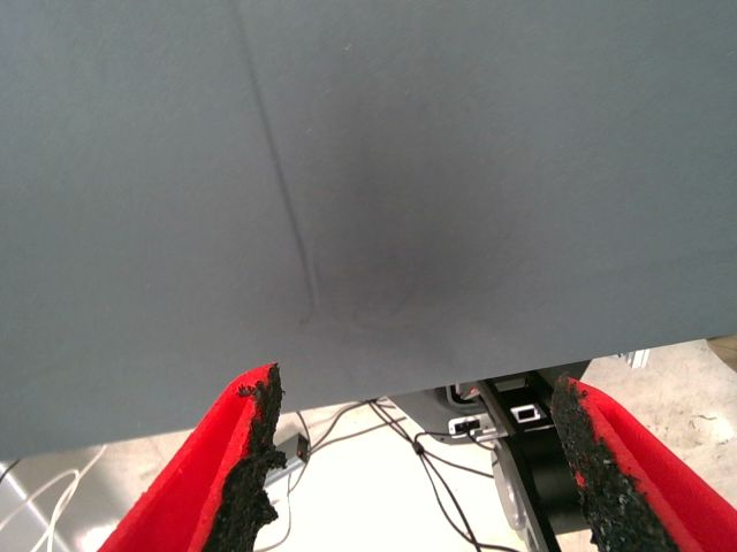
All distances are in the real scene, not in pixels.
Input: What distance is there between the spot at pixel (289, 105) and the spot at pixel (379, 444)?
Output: Just about 58.5 inches.
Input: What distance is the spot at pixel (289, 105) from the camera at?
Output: The spot at pixel (289, 105) sits about 8.3 inches away.
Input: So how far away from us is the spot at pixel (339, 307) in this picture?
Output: The camera is 10.2 inches from the spot at pixel (339, 307).
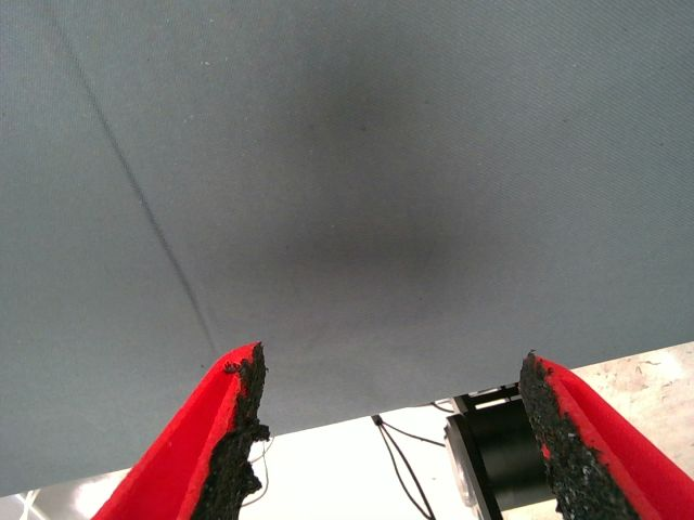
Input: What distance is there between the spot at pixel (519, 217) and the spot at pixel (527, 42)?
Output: Just about 2.9 inches.
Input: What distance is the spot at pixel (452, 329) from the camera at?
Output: The spot at pixel (452, 329) sits about 9.1 inches away.
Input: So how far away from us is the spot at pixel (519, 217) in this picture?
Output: The camera is 7.9 inches from the spot at pixel (519, 217).
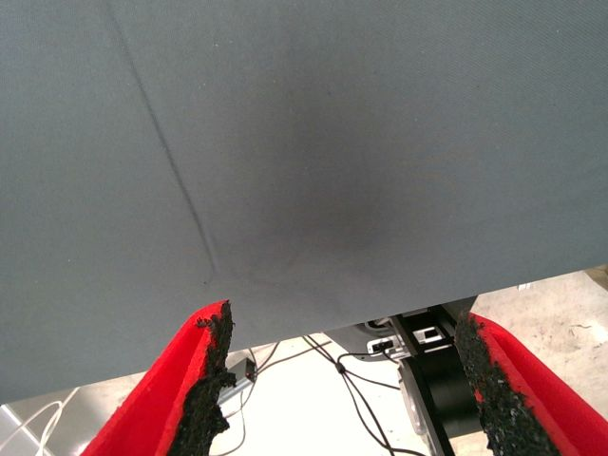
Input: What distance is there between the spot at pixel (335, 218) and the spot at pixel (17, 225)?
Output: Just about 7.7 inches.
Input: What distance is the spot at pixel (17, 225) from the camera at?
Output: The spot at pixel (17, 225) sits about 8.7 inches away.
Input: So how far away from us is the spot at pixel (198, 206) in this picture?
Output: The camera is 9.0 inches from the spot at pixel (198, 206).
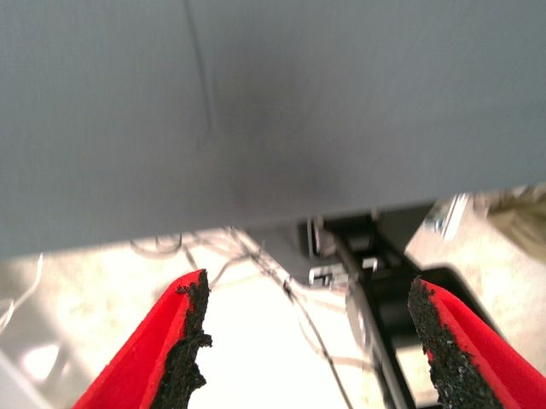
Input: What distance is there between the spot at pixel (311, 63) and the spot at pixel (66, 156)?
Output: Just about 6.0 inches.
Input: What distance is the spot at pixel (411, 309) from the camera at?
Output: The spot at pixel (411, 309) sits about 3.8 inches away.
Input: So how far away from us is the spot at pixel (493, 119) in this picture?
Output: The camera is 8.5 inches from the spot at pixel (493, 119).
